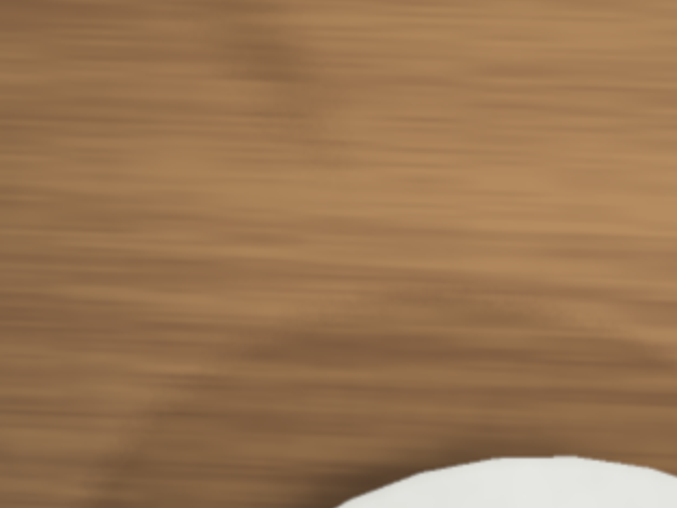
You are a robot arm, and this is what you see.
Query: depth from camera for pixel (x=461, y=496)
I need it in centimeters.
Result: approximately 19.6 cm
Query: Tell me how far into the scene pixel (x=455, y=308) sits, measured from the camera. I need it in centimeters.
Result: approximately 21.6 cm
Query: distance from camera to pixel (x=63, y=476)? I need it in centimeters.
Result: approximately 23.6 cm
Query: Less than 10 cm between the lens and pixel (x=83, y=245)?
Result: no
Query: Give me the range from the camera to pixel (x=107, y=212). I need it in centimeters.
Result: approximately 23.3 cm
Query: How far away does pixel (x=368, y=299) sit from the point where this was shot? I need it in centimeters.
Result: approximately 22.0 cm
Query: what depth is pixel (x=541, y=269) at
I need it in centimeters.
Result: approximately 21.2 cm
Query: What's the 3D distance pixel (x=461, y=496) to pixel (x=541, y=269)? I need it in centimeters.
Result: approximately 6.7 cm
